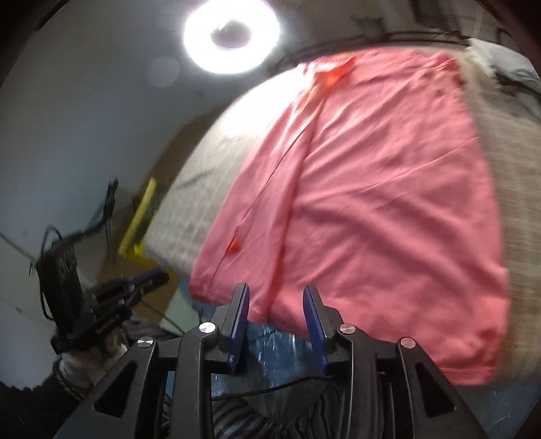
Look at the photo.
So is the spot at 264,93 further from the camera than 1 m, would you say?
no
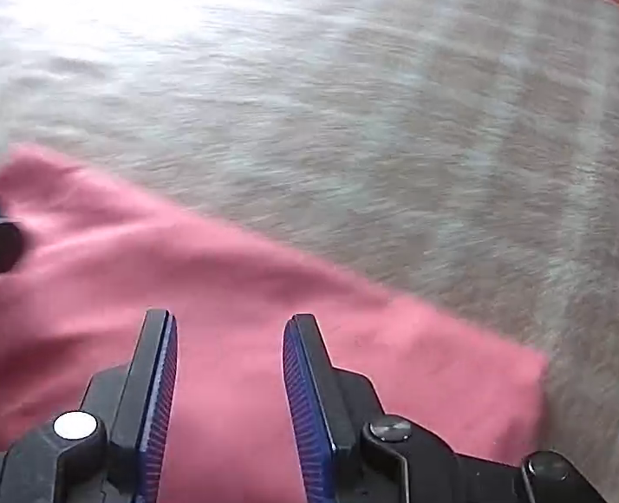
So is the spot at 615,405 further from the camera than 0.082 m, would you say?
yes
